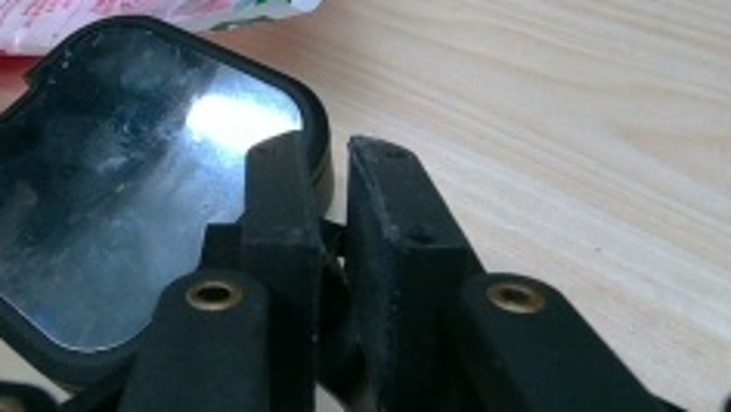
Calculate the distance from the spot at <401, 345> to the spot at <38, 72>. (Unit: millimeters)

roughly 109 millimeters

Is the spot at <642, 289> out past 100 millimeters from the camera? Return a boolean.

True

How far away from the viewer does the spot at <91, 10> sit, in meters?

Estimated at 0.242 meters.

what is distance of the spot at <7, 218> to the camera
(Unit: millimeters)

Somewhere near 122 millimeters.

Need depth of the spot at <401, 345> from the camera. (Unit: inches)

I'd estimate 3.2 inches.

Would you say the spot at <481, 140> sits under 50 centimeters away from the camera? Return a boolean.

True

